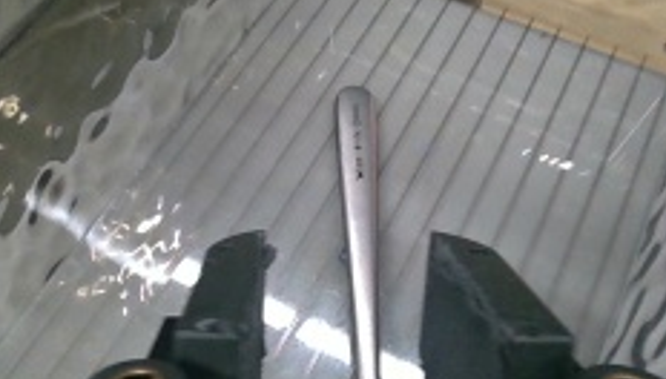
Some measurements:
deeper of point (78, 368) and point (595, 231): point (595, 231)
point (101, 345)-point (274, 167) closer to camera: point (101, 345)
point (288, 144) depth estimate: 20.7 cm
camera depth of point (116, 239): 18.5 cm
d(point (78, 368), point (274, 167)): 8.5 cm
